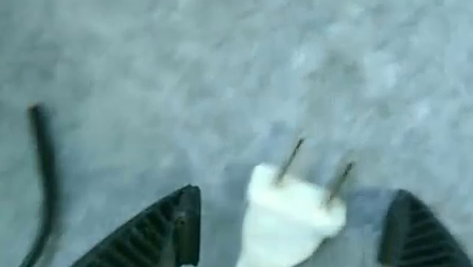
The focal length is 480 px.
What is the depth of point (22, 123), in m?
0.134
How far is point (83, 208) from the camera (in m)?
0.136
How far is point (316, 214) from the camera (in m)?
0.116
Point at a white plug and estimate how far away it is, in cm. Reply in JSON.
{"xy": [283, 230], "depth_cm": 11.8}
